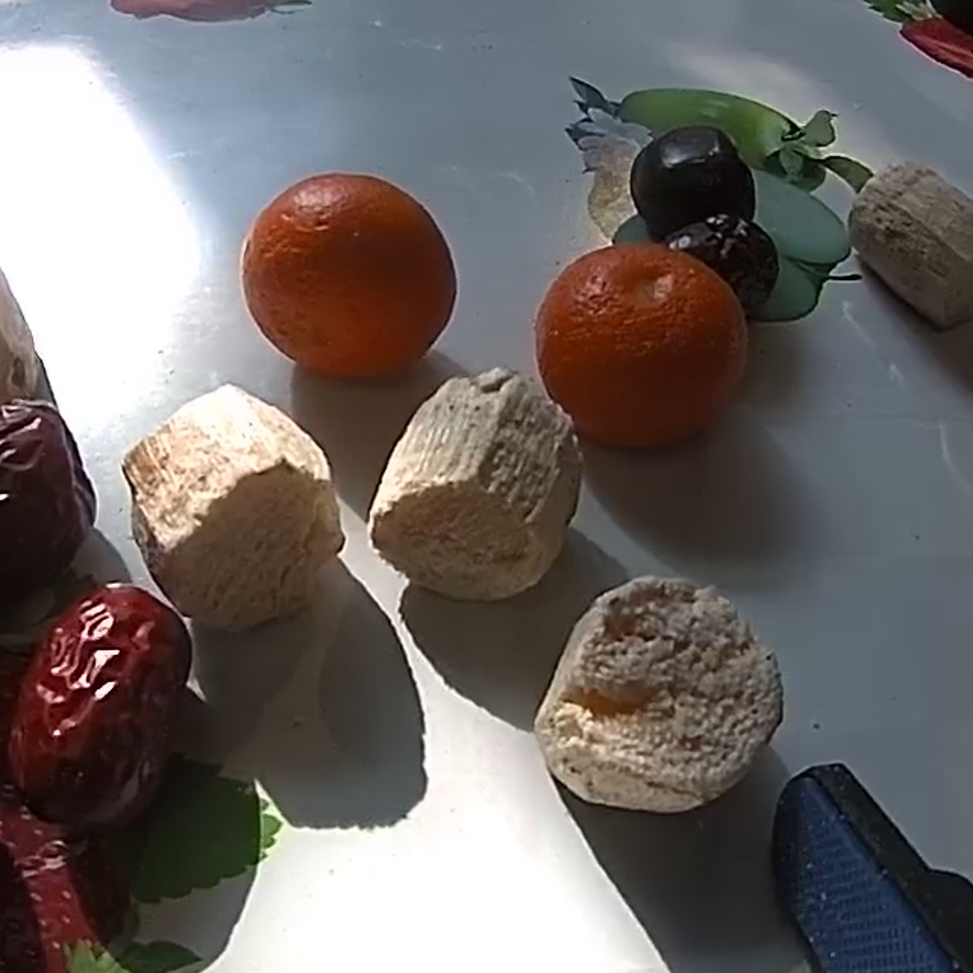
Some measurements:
If the robot must leave behind whichever item appears nearer the top of the photo, which of the mandarin near <644, 346> or the red date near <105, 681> does it take?
the red date
When pixel columns are numbered from the left, which object has the smaller column index, the mandarin near <644, 346> or the red date?
the red date
An arm moving in from the image's left side grabs the first object it reaches horizontally. Which is it, the mandarin near <644, 346> or the red date?
the red date
If you cropped rows off the top of the photo one at a time, which of the red date or the mandarin near <644, 346> would disappear first?
the mandarin
Looking at a transparency of this image from its reverse side, is the beige chunk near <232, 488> to the left or right?
right
